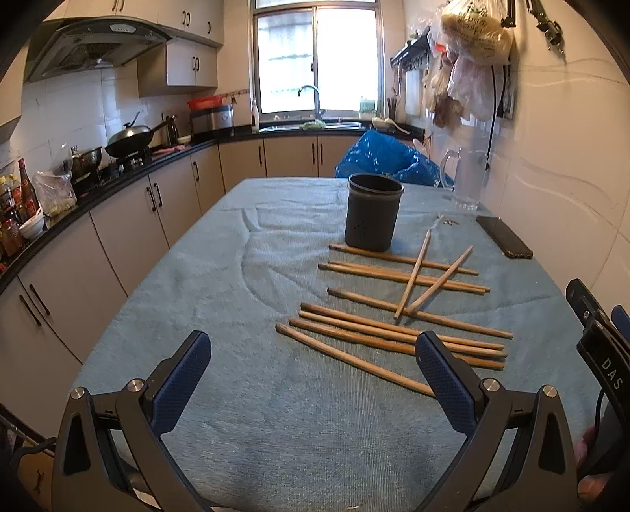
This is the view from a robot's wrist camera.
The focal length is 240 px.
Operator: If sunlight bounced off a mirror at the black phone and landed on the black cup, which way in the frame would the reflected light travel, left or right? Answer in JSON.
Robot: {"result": "left"}
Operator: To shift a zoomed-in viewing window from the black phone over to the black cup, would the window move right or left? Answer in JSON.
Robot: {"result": "left"}
